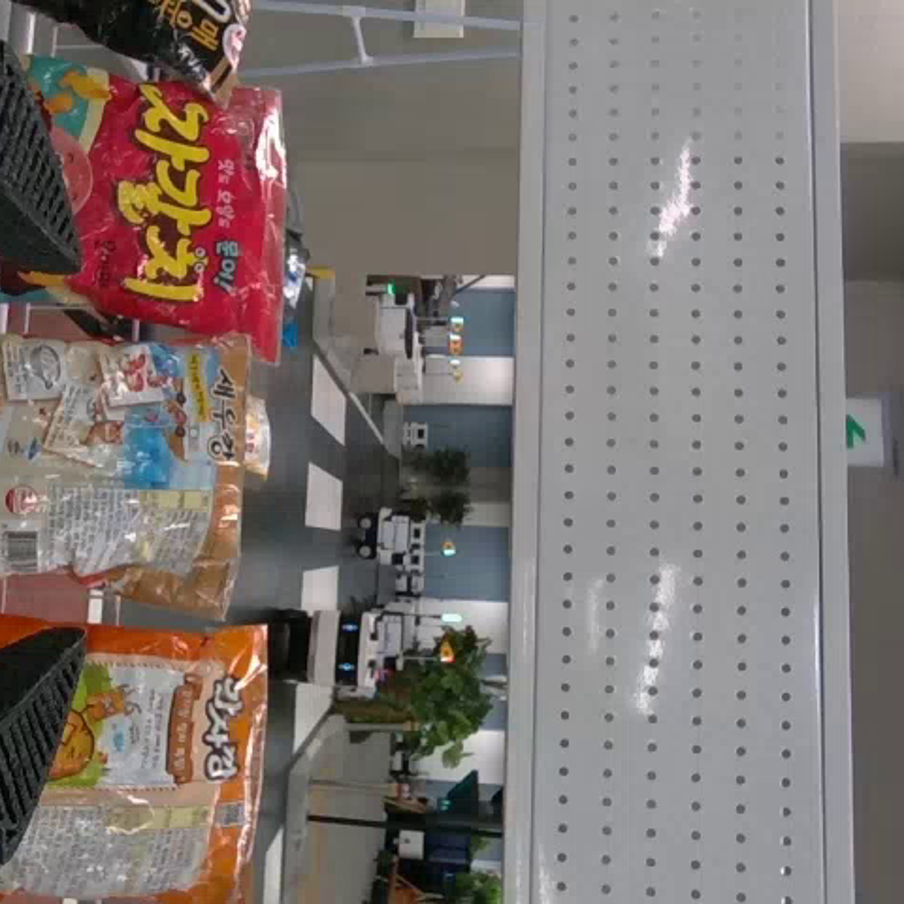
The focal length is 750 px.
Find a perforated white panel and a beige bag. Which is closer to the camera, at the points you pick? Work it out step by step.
Perforated white panel: pixel (677, 454), depth ≈ 43.8 cm
Beige bag: pixel (44, 469), depth ≈ 37.9 cm
Comparison: 37.9 < 43.8
Closer to the camera: beige bag
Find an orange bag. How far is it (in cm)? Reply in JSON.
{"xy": [168, 733], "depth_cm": 41.5}
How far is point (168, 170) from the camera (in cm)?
42.1
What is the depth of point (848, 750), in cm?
41.0
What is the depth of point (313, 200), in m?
1.94
